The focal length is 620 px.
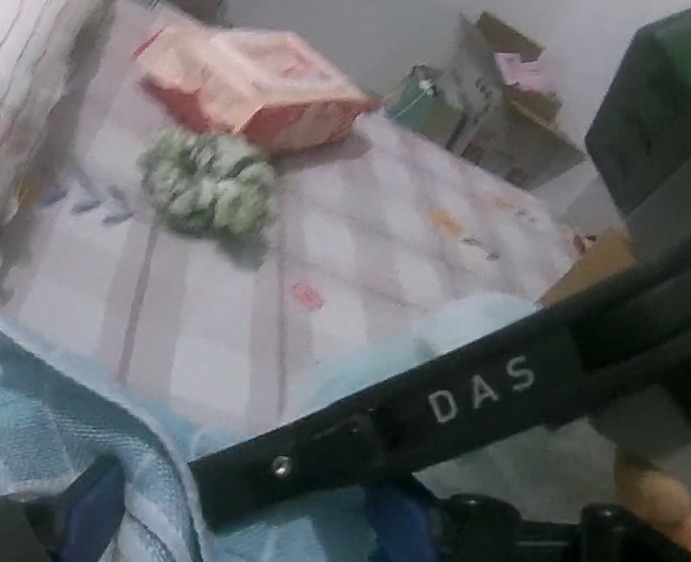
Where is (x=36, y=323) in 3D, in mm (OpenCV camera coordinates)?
(-131, 17, 241)

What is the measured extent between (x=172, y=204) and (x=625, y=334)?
0.904ft

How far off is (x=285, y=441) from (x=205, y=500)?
2.4 centimetres

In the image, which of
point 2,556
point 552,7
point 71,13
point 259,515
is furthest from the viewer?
point 552,7

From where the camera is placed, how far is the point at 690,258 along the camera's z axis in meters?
0.109

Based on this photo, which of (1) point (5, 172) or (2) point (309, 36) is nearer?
(1) point (5, 172)

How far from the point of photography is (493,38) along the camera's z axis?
190.9 cm

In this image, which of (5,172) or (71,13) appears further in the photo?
(71,13)

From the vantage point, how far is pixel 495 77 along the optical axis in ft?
5.641

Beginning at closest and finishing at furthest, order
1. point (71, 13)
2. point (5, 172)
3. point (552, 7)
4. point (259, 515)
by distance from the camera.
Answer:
1. point (259, 515)
2. point (5, 172)
3. point (71, 13)
4. point (552, 7)

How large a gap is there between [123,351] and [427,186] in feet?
1.243

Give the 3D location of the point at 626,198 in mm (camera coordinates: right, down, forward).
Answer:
(82, -24, 166)

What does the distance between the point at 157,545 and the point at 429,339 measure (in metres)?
0.183

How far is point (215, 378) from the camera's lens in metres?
0.284

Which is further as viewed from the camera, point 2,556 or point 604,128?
point 604,128

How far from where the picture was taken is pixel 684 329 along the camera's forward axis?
0.354 feet

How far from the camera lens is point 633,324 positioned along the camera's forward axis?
10.8cm

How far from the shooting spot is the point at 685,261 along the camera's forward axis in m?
0.109

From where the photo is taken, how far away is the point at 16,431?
0.435ft

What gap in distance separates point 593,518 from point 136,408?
100 millimetres

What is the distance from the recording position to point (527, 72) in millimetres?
1778

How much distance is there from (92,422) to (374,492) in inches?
2.69

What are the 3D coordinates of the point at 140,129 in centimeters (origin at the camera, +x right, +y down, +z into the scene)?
(-13.3, -10.3, 38.6)
